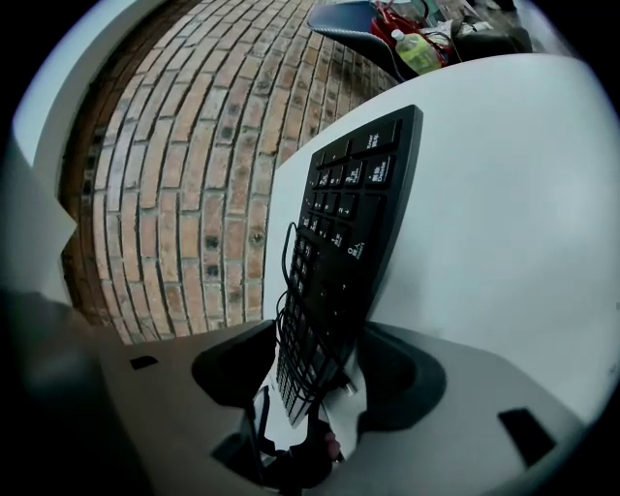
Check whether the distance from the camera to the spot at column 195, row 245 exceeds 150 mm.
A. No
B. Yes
B. Yes
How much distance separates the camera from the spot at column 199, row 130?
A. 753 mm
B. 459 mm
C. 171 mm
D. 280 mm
D. 280 mm
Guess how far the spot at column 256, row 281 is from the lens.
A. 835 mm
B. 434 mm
B. 434 mm
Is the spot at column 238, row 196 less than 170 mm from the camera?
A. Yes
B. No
B. No
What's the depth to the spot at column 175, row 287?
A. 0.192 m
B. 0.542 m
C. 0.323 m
C. 0.323 m
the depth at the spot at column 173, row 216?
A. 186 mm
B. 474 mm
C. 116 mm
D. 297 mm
D. 297 mm
